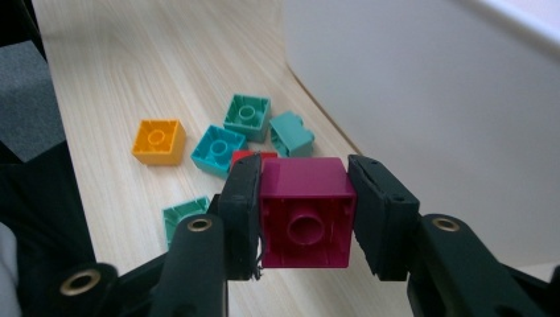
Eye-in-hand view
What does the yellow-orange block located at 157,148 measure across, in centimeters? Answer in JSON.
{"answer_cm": 3.7}
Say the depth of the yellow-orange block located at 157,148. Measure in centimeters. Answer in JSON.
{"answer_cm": 22.5}
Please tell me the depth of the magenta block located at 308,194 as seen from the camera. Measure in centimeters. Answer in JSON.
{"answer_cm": 8.7}
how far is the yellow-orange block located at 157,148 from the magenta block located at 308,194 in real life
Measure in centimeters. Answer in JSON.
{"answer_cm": 17.4}
